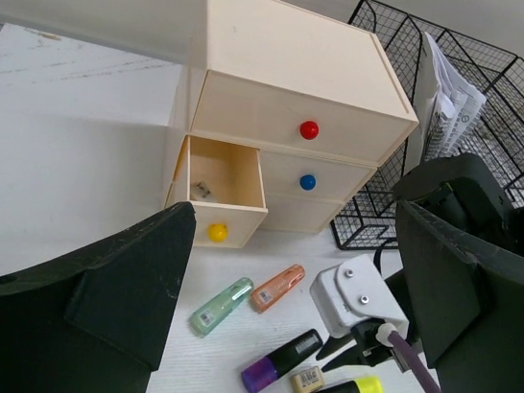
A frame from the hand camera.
Prompt: Fingertips: closer than 20 inches to the red knob at (x=309, y=128)?
Options: Yes | No
Response: Yes

Prompt: Robot self-check: advance 5 inches in gripper direction; still short of the blue knob at (x=307, y=181)?
Options: No | Yes
Response: Yes

Prompt: Can you confirm the yellow knob at (x=218, y=230) lies to the right of the end effector?
Options: Yes | No
Response: No

Prompt: What's the distance to the yellow knob at (x=218, y=230) from the camera position?
Options: 28 inches | 14 inches | 20 inches
Response: 14 inches

